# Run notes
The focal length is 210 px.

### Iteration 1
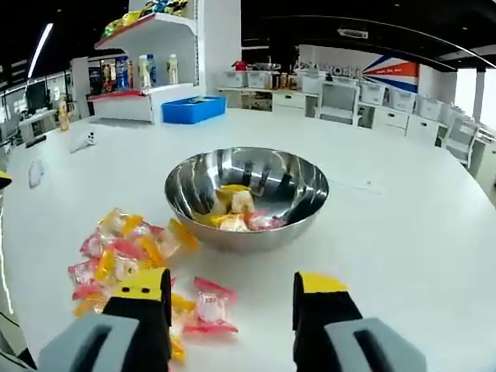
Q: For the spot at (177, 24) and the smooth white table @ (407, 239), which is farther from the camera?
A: the spot at (177, 24)
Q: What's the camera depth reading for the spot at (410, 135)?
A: 169.8 centimetres

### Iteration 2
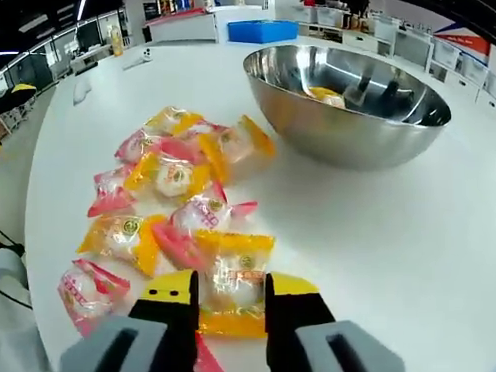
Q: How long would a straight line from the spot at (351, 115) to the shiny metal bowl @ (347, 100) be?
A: 14.7 centimetres
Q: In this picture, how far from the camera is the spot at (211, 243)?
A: 12.7 centimetres
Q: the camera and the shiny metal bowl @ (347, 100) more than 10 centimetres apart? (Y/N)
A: Y

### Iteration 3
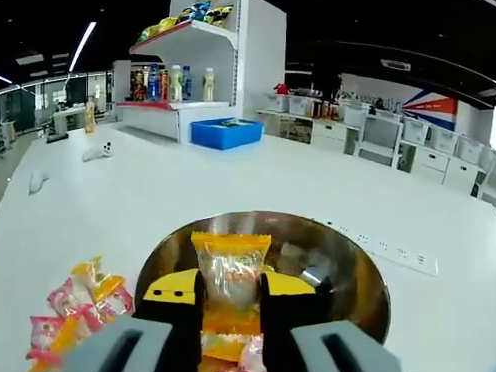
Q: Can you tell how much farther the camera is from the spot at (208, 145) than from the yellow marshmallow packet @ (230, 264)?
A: 69.7 centimetres
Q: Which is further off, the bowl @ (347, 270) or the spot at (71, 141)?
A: the spot at (71, 141)

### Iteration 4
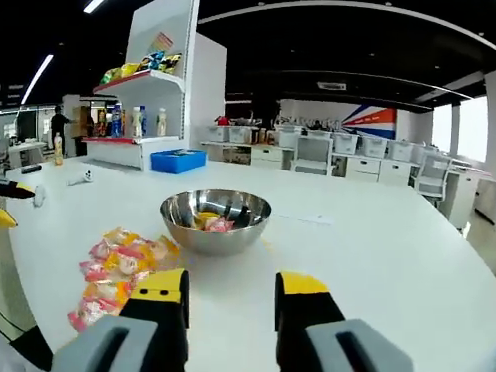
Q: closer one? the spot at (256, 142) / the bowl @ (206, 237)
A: the bowl @ (206, 237)
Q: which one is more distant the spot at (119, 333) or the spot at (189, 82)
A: the spot at (189, 82)
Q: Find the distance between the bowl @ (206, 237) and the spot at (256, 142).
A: 257.4 centimetres

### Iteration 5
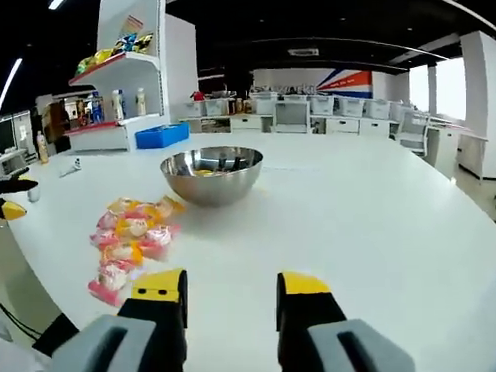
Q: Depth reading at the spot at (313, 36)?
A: 383.5 centimetres
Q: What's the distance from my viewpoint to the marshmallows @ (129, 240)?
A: 28.4 centimetres
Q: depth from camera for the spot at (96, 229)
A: 32.5 centimetres
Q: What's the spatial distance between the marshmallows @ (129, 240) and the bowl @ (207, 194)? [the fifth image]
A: 14.9 centimetres
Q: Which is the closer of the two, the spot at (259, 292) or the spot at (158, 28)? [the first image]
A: the spot at (259, 292)

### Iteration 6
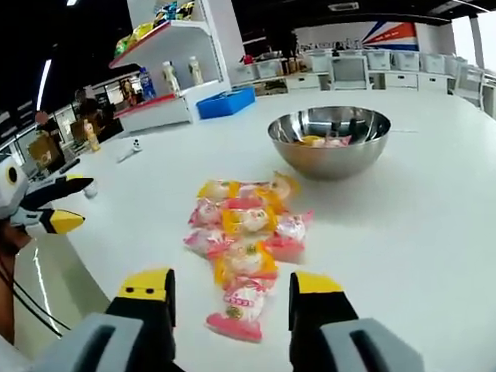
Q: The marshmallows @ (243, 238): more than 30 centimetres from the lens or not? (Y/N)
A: N
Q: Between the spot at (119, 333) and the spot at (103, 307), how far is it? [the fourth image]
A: 22.7 centimetres
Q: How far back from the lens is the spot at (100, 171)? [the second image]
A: 20.5 centimetres
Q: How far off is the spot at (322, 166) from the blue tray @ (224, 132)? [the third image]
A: 37.1 centimetres
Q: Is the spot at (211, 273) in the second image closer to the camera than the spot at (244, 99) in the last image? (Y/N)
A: Y
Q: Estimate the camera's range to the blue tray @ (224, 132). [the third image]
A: 75.4 centimetres
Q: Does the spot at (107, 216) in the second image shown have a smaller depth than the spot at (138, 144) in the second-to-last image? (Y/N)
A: Y
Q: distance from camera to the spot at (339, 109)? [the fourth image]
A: 604.5 centimetres
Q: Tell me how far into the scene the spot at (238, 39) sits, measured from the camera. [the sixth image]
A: 291.4 centimetres
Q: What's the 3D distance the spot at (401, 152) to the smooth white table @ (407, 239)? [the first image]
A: 49.8 centimetres
